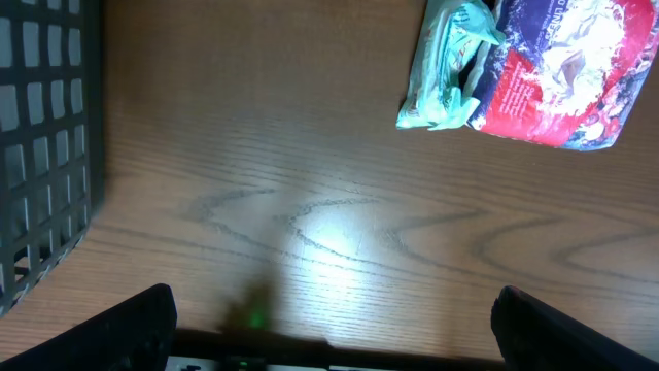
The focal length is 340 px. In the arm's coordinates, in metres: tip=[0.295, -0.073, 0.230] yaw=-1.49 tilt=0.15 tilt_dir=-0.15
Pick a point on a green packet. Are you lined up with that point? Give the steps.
Green packet: at (458, 26)
Spot straight below the gripper: (323, 144)
Offset right in the image ≈ 0.100 m
Offset up in the image ≈ 0.101 m
Image right, in the arm's axes = (cos(yaw), sin(yaw)) = (cos(-1.49), sin(-1.49)) = (0.081, -0.997)
Image up, in the arm's axes = (-sin(yaw), cos(yaw)) = (0.997, 0.081)
Move = offset right * image right + offset up * image up = 0.100 * (0.081, -0.997) + 0.101 * (0.997, 0.081) = (0.109, -0.092) m
Goal = tip + move = (0.295, -0.073) + (0.109, -0.092) = (0.404, -0.165) m
Distance to move = sqrt(0.109^2 + (-0.092)^2) = 0.143 m
Lined up (within 0.02 m)? 0.143 >= 0.02, so no
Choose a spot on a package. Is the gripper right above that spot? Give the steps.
Package: at (554, 82)
Spot straight below the gripper: (323, 144)
Offset right in the image ≈ 0.175 m
Offset up in the image ≈ 0.062 m
Image right, in the arm's axes = (cos(yaw), sin(yaw)) = (cos(-1.49), sin(-1.49)) = (0.081, -0.997)
Image up, in the arm's axes = (-sin(yaw), cos(yaw)) = (0.997, 0.081)
Move = offset right * image right + offset up * image up = 0.175 * (0.081, -0.997) + 0.062 * (0.997, 0.081) = (0.076, -0.169) m
Goal = tip + move = (0.295, -0.073) + (0.076, -0.169) = (0.371, -0.242) m
Distance to move = sqrt(0.076^2 + (-0.169)^2) = 0.185 m
Lined up (within 0.02 m)? 0.185 >= 0.02, so no
